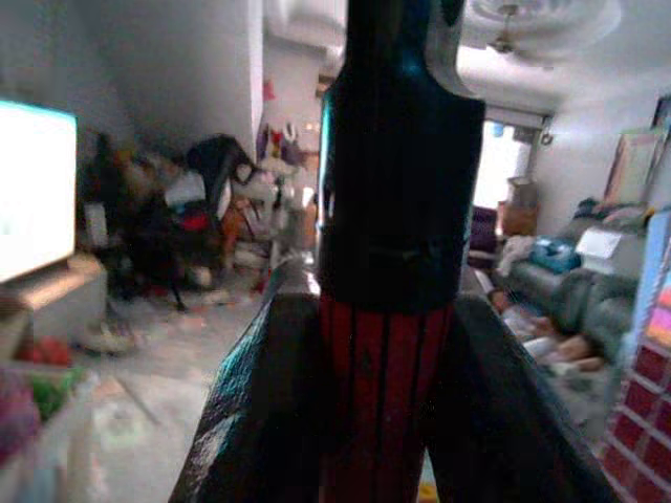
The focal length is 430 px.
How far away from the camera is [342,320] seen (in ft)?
0.206

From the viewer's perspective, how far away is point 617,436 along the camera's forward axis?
1.878ft

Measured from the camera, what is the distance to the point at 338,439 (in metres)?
0.066

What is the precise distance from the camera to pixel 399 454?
0.071 metres

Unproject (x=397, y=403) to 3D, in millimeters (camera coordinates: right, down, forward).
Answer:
(9, 24, 67)

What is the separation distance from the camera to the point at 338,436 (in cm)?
6.6

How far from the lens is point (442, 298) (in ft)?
0.204

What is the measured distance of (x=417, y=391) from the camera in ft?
0.221

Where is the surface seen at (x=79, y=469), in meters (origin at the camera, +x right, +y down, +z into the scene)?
(-0.607, 0.518, 1.005)

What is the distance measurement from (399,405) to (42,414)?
1.000 meters

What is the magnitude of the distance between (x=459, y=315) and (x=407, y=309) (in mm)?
11

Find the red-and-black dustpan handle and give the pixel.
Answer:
(384, 366)

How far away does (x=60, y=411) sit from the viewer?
2.821ft
